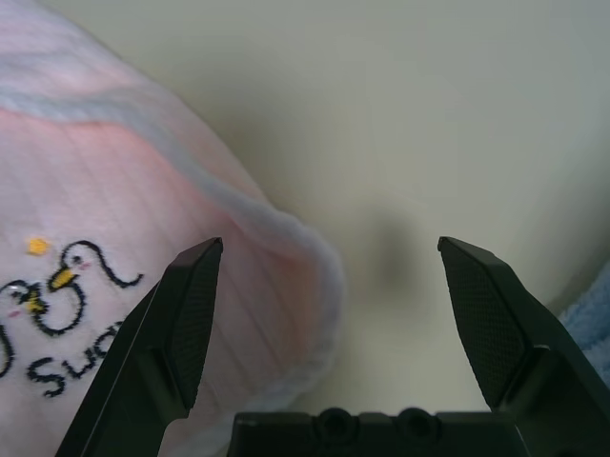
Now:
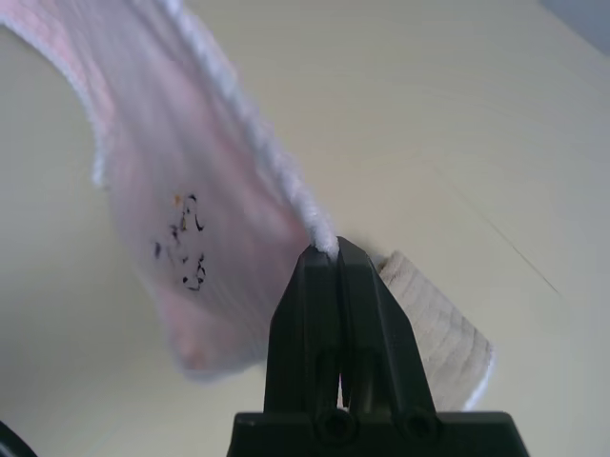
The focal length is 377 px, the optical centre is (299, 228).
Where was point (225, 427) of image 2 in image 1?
out of view
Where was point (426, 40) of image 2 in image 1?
out of view
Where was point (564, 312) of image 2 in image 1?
out of view
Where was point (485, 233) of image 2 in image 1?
out of view
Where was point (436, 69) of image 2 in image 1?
out of view
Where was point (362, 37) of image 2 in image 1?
out of view
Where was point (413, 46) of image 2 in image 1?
out of view
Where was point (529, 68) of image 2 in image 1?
out of view
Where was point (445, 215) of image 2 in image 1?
out of view
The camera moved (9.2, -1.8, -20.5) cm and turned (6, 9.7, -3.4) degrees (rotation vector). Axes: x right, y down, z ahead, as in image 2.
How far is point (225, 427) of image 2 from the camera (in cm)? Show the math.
In image 1: out of view, so can't triangulate
Estimated depth ~ 31.7 cm
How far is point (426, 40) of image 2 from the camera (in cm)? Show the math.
In image 1: out of view, so can't triangulate
Estimated depth ~ 57.2 cm
